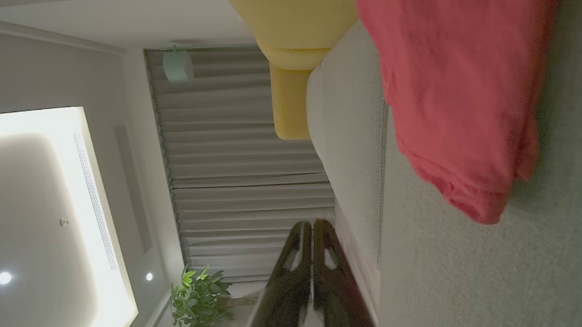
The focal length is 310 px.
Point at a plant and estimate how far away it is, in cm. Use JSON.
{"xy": [199, 296], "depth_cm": 342.5}
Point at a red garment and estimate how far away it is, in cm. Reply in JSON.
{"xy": [457, 7], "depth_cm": 15.0}
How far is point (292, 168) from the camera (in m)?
3.850
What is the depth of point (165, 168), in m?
3.737
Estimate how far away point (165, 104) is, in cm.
356.0
